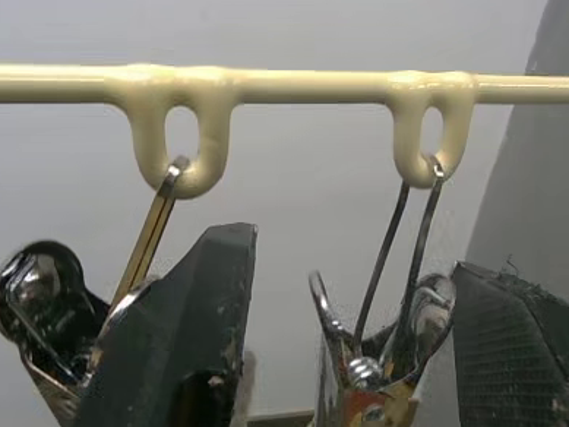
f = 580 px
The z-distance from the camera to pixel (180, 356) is 67 millimetres.
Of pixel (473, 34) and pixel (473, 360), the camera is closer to pixel (473, 360).
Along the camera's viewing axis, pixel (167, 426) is 61 millimetres out.
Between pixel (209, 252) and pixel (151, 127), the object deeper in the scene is pixel (151, 127).
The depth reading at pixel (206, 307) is 75 millimetres.
